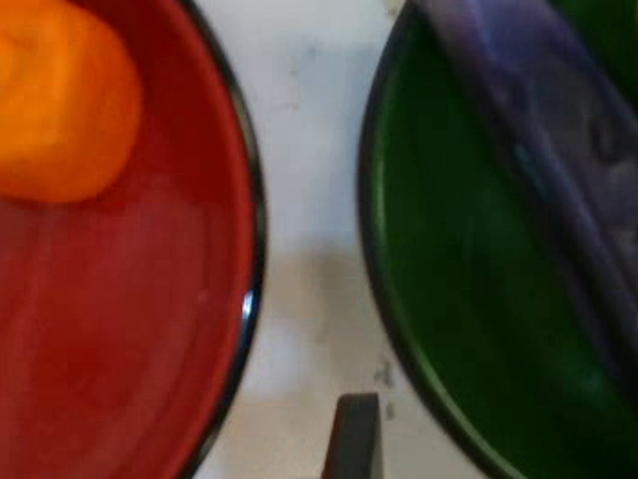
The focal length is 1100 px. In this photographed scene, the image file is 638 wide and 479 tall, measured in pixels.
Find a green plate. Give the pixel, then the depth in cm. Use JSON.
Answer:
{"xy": [454, 396], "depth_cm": 31.0}

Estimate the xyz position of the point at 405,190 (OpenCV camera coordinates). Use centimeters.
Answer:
(2.5, -1.5, 32.3)

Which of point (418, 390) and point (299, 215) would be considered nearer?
point (418, 390)

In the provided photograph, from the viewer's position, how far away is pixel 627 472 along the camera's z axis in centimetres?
31.8

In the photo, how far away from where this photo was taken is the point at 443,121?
0.330 metres

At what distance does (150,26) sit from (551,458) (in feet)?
0.582

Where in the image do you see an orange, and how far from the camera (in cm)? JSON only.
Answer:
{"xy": [26, 91], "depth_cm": 32.1}

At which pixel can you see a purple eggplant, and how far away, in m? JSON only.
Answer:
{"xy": [618, 212], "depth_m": 0.287}

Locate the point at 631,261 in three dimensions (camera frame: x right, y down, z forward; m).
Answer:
(0.083, 0.006, 0.286)

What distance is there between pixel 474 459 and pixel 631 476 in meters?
0.050

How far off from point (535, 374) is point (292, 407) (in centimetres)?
7.6

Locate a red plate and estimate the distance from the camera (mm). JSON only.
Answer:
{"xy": [19, 396], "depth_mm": 363}

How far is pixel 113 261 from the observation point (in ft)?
1.190

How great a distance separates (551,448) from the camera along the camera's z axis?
31.6 centimetres

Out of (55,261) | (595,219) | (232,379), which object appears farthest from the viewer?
(55,261)

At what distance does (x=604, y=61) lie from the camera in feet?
1.099

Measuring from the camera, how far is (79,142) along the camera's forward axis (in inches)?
13.03

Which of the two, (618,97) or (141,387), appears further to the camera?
(141,387)

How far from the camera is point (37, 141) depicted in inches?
12.67

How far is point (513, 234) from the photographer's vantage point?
33.7 cm

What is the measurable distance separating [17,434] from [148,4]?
14.2 centimetres
